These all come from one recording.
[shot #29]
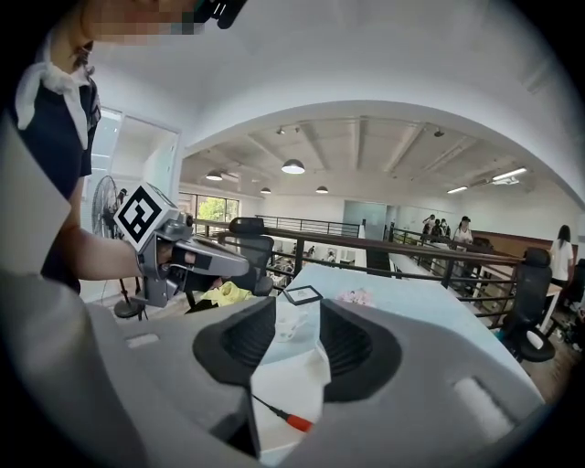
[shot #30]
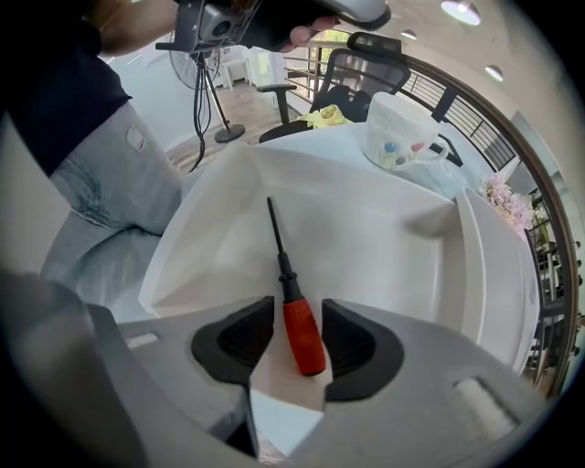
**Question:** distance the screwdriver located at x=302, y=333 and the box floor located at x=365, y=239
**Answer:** About 0.11 m.

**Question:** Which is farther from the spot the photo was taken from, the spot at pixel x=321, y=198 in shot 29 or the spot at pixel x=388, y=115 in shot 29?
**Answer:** It would be the spot at pixel x=321, y=198 in shot 29.

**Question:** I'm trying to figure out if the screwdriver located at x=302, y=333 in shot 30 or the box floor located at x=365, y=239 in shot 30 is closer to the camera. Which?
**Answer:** The screwdriver is closer to the camera.

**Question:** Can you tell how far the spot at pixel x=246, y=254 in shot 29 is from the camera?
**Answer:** Maybe 1.18 m.

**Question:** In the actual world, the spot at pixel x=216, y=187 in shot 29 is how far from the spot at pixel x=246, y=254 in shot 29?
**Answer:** It comes to 5.03 m.

